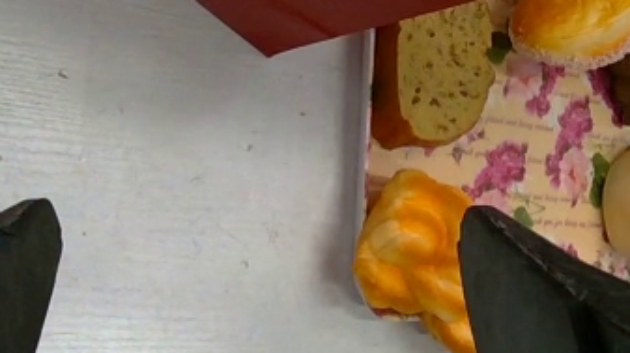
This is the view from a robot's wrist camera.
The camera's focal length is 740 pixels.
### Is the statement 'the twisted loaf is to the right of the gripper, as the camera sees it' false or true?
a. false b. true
b.

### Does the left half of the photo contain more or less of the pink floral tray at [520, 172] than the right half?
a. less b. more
a.

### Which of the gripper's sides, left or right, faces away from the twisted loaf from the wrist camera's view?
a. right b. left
b.

